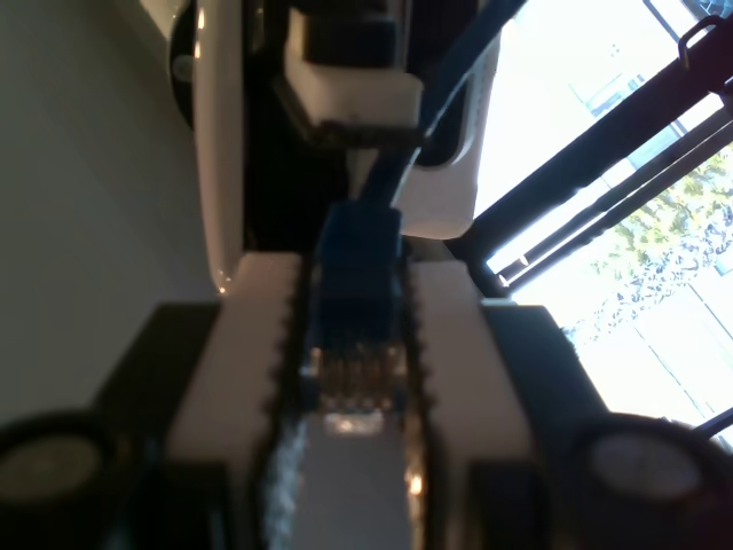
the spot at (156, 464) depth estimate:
70 millimeters
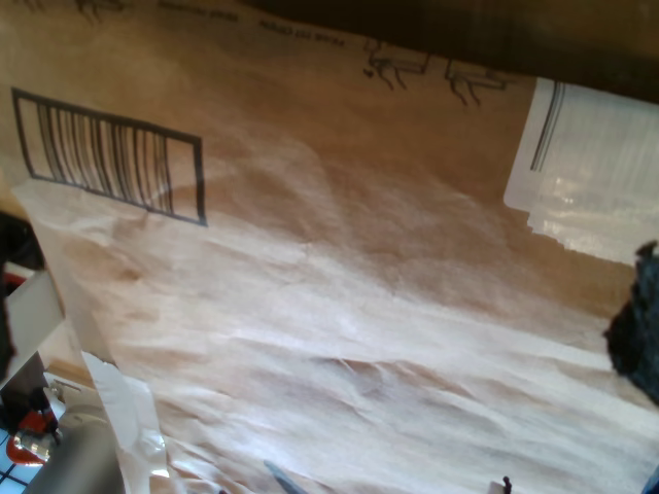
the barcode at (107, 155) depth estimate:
221 millimeters
